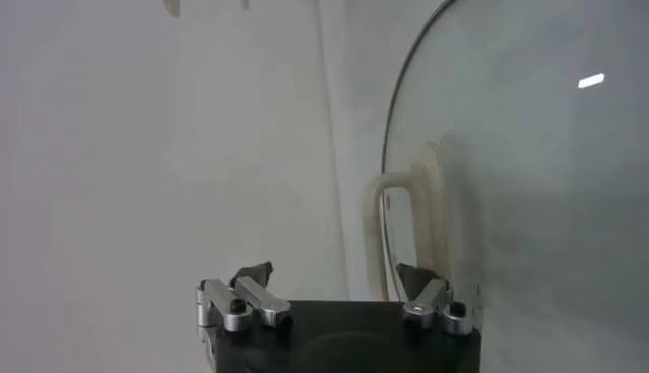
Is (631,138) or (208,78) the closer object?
(631,138)

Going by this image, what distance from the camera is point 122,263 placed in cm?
51.4

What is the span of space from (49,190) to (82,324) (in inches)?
8.31

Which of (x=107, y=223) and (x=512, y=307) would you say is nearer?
(x=512, y=307)

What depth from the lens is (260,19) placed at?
0.56m

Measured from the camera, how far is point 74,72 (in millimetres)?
506

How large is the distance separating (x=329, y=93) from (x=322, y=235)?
23.7 cm

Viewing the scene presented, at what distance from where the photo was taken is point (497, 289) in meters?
0.20

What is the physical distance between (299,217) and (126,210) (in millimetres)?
271

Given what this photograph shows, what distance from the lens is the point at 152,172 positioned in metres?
0.52

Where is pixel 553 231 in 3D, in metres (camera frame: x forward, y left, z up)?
(0.159, -0.109, -0.021)

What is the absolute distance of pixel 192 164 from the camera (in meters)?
0.53

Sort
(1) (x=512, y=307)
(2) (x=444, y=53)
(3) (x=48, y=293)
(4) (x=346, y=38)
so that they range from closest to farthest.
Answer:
(1) (x=512, y=307) < (2) (x=444, y=53) < (4) (x=346, y=38) < (3) (x=48, y=293)

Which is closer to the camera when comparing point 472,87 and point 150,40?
point 472,87

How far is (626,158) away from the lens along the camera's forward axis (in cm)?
12.5

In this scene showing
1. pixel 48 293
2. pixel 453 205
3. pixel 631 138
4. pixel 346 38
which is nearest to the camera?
pixel 631 138

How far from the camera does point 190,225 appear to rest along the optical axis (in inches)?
20.93

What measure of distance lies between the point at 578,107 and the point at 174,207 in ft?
1.72

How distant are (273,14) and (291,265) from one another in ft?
1.38

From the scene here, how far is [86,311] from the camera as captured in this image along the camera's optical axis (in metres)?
0.51

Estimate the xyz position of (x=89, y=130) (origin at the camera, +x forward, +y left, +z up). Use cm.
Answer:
(50.9, 36.4, 8.9)

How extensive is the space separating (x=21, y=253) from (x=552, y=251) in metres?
0.66

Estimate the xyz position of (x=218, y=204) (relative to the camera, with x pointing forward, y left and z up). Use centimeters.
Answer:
(54.0, 17.4, -2.6)
